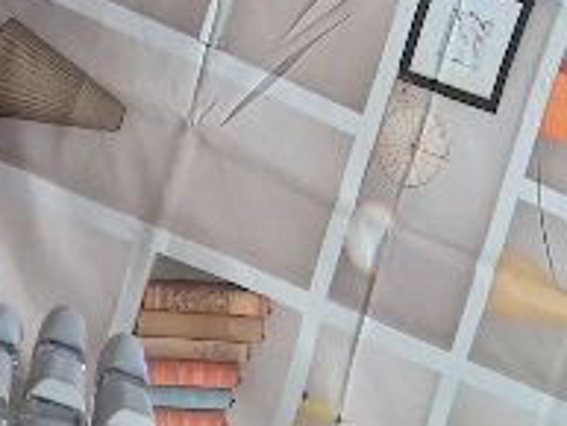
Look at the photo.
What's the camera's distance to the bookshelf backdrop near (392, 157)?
about 0.625 m
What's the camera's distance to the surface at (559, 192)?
about 0.677 m
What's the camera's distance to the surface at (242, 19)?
about 0.593 m
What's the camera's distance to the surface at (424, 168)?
about 0.634 m
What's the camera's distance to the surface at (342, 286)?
about 0.595 m
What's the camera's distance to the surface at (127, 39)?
about 0.556 m
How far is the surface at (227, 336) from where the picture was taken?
about 0.552 m
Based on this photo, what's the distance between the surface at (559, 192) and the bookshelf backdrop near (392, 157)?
about 0.158 m
